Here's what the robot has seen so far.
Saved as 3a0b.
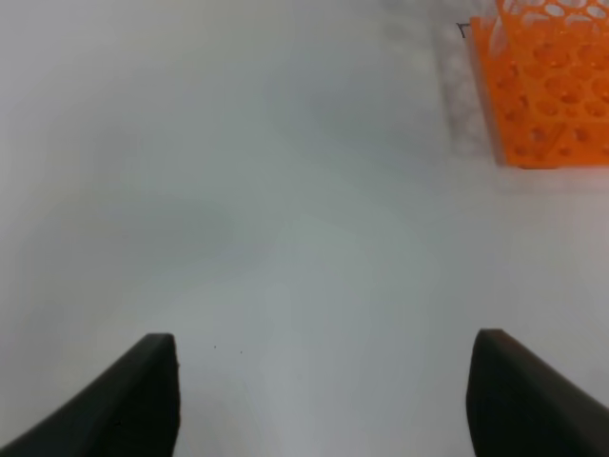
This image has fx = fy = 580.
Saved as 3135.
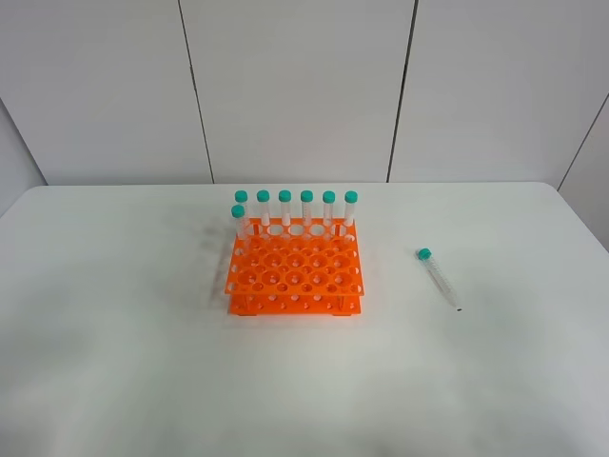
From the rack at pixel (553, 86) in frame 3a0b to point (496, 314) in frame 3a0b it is 18.1 centimeters.
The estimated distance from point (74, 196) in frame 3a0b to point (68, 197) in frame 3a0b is 0.4 centimeters.
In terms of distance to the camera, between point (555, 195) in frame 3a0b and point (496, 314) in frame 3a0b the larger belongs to point (555, 195) in frame 3a0b.
